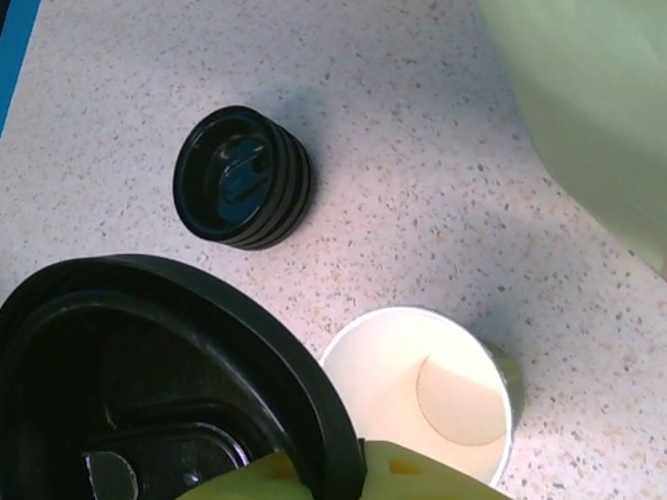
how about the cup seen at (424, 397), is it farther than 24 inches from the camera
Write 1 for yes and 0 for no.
0
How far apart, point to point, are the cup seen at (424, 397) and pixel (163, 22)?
394 millimeters.
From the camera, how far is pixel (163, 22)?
489 millimeters.
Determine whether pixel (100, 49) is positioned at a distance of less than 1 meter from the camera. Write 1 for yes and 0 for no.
1
